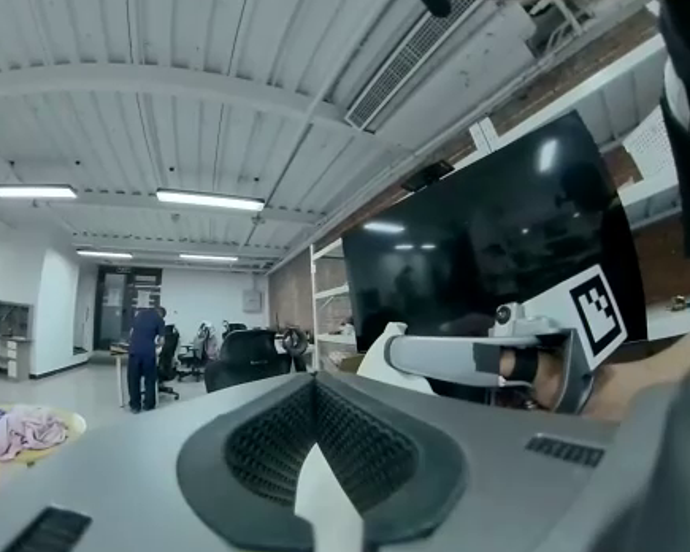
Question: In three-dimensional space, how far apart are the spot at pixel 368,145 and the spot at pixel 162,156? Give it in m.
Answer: approx 2.27 meters

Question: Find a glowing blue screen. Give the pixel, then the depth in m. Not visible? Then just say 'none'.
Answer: none

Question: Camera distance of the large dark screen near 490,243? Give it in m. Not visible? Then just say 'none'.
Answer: I'd estimate 0.79 meters.

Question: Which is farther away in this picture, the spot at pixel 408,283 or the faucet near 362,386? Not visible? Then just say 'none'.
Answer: none

